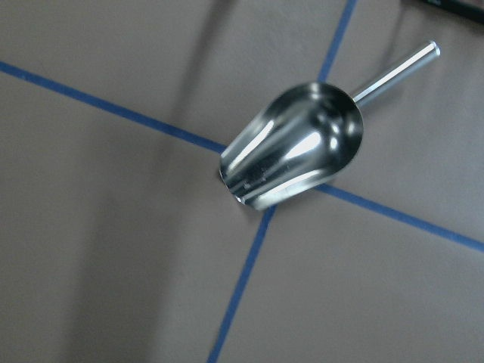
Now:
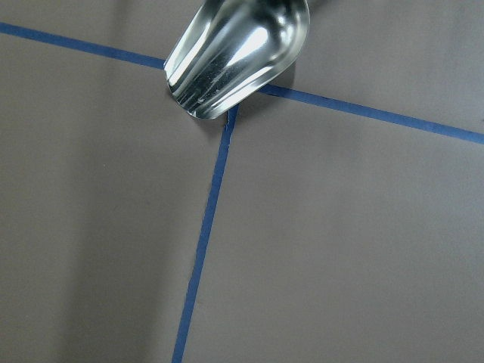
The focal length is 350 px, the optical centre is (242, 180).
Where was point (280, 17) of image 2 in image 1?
[335, 126]
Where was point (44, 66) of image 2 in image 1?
[104, 133]
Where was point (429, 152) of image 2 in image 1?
[449, 260]
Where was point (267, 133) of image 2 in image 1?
[304, 223]
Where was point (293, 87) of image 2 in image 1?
[333, 185]
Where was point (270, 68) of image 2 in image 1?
[320, 171]
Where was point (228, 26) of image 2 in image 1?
[288, 126]
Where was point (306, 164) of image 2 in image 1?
[336, 257]
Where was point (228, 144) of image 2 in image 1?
[266, 229]
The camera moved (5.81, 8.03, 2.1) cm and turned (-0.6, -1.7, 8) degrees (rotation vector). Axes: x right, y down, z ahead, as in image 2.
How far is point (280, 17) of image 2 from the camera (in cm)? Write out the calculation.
Match in image 1: (335, 126)
Lens distortion: small
With the camera's turn undone = (335, 126) rotated by (0.6, 1.7, -8) degrees = (338, 109)
Shift in y = 109 - 17 = 92 px
Pixels from centre = 109 - 180 = -71 px
Depth = (focal length × move down - pixels from centre × move ahead) / shift = (350 × 8.03 - (-71) × 2.1) / 92 = (2810.5 - (-149.1)) / 92 = 2959.6 / 92 = 32.2 cm
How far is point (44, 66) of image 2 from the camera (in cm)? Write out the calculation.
Match in image 1: (104, 133)
Lens distortion: small
With the camera's turn undone = (104, 133) rotated by (0.6, 1.7, -8) degrees = (110, 149)
Shift in y = 149 - 66 = 83 px
Pixels from centre = 149 - 180 = -31 px
Depth = (focal length × move down - pixels from centre × move ahead) / shift = (350 × 8.03 - (-31) × 2.1) / 83 = (2810.5 - (-65.1)) / 83 = 2875.6 / 83 = 34.6 cm
